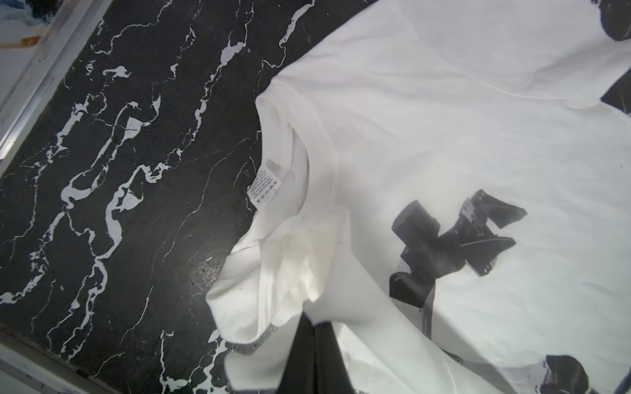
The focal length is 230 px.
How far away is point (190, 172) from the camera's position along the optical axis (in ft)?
0.703

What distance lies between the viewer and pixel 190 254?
21.7 cm

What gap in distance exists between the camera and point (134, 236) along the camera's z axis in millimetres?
213

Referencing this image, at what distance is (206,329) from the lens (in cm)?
22.1

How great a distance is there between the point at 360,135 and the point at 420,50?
0.320ft

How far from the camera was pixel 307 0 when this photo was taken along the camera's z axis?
0.214 metres

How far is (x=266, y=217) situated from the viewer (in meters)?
0.198

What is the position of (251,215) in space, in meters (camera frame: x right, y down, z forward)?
(-0.060, 0.016, 0.219)

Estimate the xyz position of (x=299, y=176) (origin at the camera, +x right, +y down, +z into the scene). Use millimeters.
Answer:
(-14, -17, 210)

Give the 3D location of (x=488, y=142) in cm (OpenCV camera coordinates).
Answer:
(17.0, -5.0, 22.8)

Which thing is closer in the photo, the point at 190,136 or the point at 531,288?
the point at 190,136

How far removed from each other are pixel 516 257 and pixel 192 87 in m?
0.346

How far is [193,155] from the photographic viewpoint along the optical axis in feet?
0.702

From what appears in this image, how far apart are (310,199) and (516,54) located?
0.801ft

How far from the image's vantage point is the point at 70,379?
0.705 ft

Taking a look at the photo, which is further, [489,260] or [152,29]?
[489,260]

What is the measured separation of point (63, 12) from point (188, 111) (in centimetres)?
13.6

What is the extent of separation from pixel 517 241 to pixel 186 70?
1.155 ft

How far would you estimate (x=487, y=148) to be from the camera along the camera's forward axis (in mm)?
229

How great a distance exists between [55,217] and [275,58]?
238mm

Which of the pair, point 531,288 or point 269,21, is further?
point 531,288
